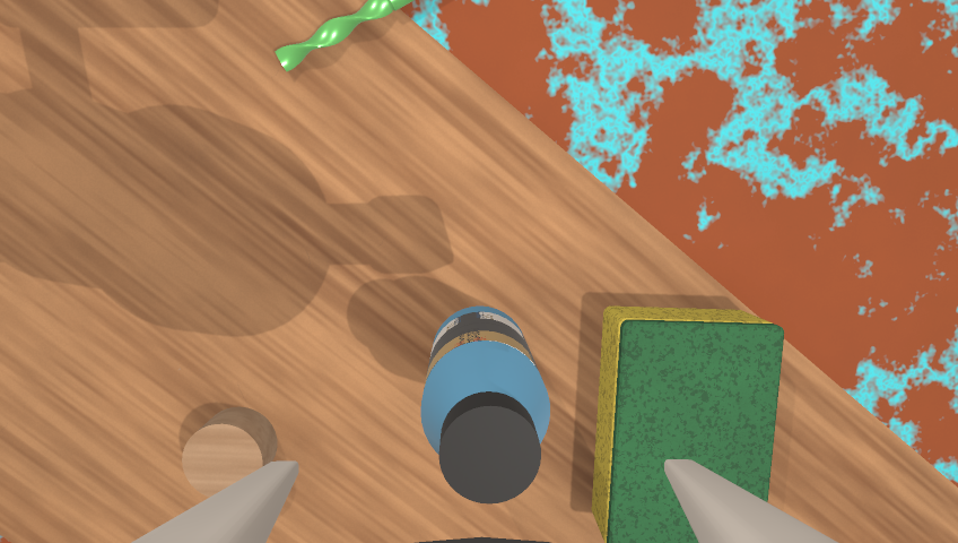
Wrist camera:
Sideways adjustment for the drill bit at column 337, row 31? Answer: left 6.3 centimeters
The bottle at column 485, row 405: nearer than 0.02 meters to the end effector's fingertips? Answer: no
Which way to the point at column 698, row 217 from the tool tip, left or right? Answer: right
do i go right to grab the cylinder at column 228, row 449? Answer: no
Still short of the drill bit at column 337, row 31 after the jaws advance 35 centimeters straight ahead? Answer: no
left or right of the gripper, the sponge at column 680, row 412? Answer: right
